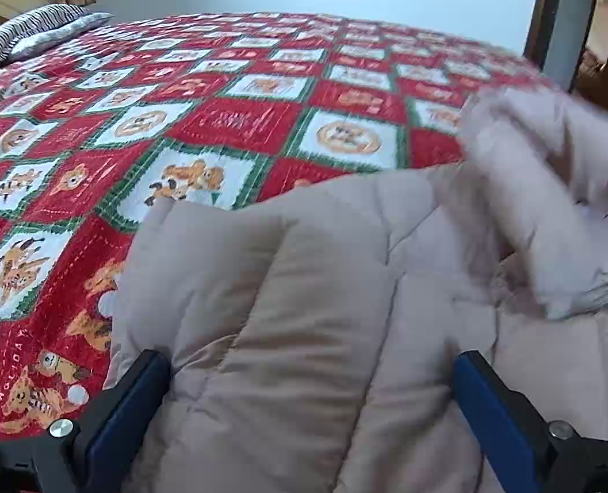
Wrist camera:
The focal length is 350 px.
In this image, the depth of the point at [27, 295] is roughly 14 cm.
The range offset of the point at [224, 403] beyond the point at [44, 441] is 3 cm.
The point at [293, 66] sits 40 cm from the camera.
